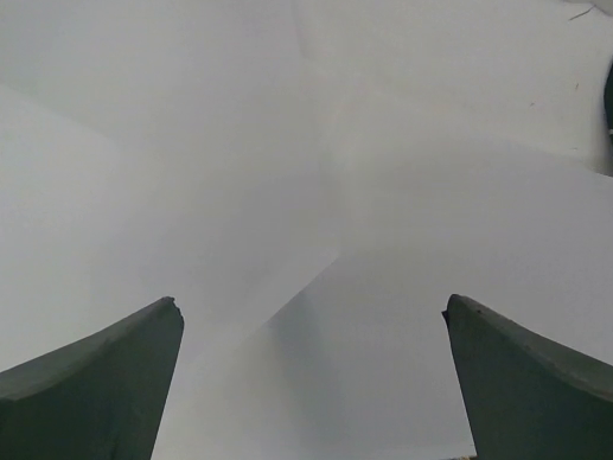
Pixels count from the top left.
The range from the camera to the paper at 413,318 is 24 cm.
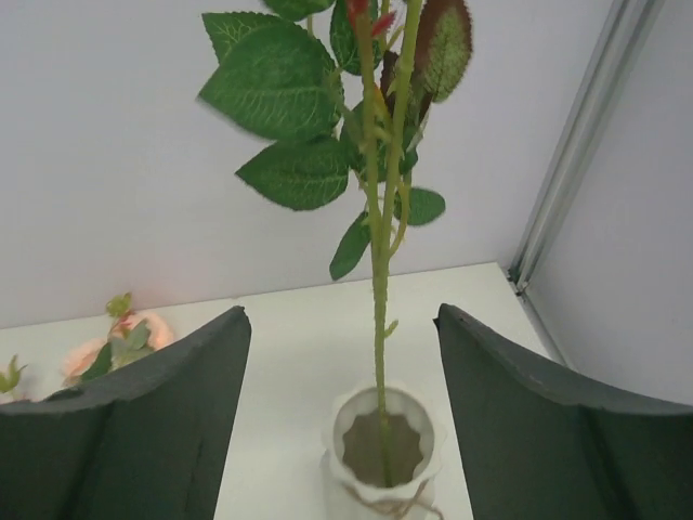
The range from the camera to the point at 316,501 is 43 cm.
